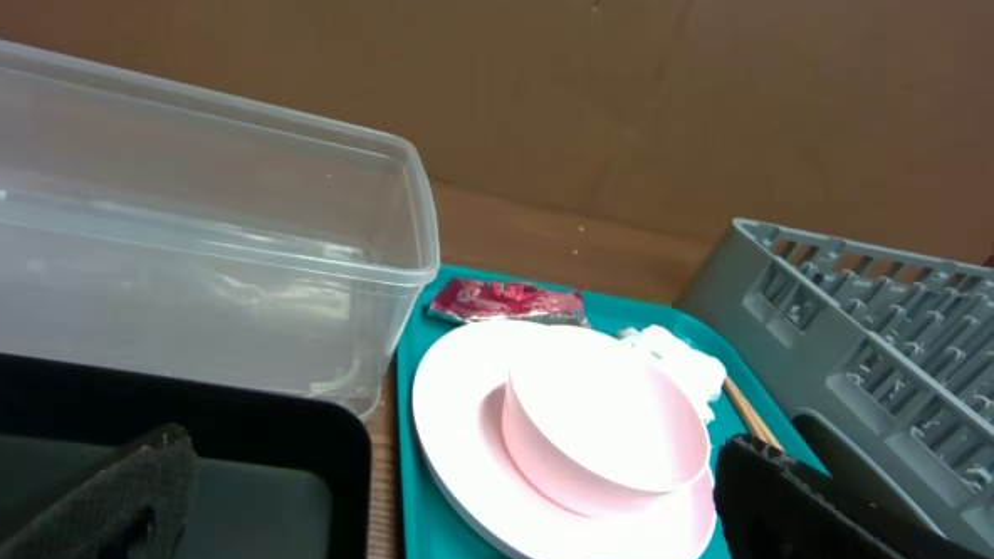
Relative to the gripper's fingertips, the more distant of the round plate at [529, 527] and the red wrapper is the red wrapper.
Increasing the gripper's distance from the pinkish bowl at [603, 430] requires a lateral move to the left.
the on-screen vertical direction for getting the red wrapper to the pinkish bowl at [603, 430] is down
